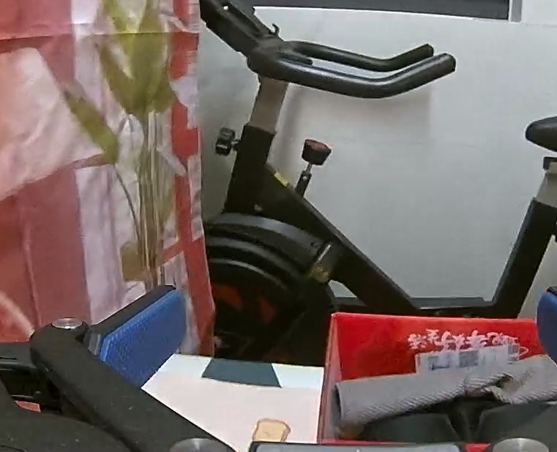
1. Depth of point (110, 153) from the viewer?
about 616 mm
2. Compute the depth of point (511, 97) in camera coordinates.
about 1168 mm
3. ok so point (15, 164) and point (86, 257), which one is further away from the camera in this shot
point (86, 257)
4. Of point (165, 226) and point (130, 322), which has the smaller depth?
point (130, 322)
